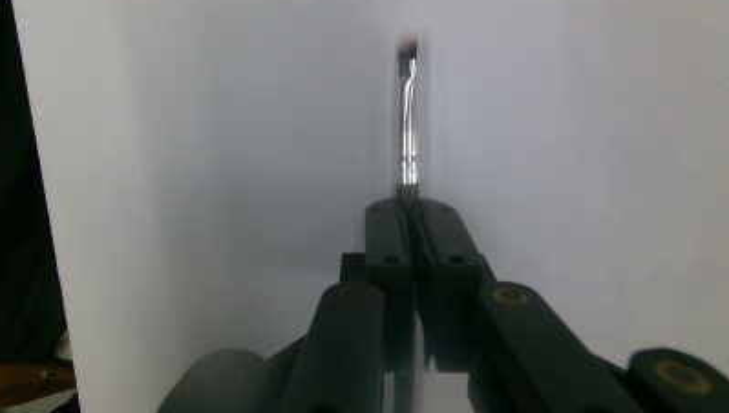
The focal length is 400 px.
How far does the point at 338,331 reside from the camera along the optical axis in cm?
6.1

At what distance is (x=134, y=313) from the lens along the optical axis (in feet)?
0.393

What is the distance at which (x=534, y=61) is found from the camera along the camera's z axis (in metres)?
0.100

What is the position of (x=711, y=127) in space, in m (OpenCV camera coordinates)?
(0.089, -0.020, 0.100)

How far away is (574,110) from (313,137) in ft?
0.224

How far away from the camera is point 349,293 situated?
0.069 m

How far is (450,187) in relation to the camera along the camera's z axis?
0.107 metres

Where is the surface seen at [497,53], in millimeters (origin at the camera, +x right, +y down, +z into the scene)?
(34, -39, 100)

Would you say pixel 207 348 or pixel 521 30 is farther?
pixel 207 348

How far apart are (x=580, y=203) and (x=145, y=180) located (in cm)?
12.0

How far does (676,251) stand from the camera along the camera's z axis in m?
0.106

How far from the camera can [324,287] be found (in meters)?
0.115

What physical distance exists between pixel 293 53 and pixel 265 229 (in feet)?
0.156

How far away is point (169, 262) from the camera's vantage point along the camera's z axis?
0.380 feet

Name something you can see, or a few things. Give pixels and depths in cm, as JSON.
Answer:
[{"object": "thin brush", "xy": [406, 127], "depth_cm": 10.4}]

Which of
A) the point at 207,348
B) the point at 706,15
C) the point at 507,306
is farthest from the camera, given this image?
the point at 207,348

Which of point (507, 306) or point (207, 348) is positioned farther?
point (207, 348)

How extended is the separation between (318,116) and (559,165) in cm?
6.5
